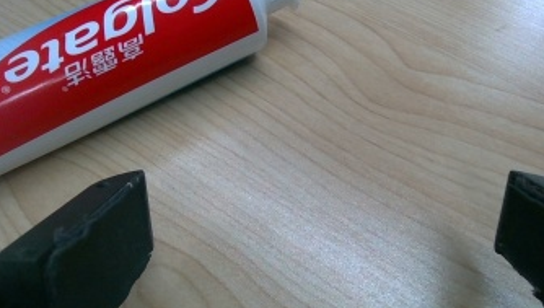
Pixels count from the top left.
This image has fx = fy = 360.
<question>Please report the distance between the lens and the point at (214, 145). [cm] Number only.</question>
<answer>12.9</answer>
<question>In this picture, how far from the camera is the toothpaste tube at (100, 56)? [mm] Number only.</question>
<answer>112</answer>
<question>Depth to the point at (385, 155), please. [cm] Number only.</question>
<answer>12.3</answer>
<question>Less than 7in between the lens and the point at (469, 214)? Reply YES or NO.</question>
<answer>YES</answer>
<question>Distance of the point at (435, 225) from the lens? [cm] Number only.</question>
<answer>10.9</answer>
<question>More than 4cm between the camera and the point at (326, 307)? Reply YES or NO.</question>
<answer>YES</answer>
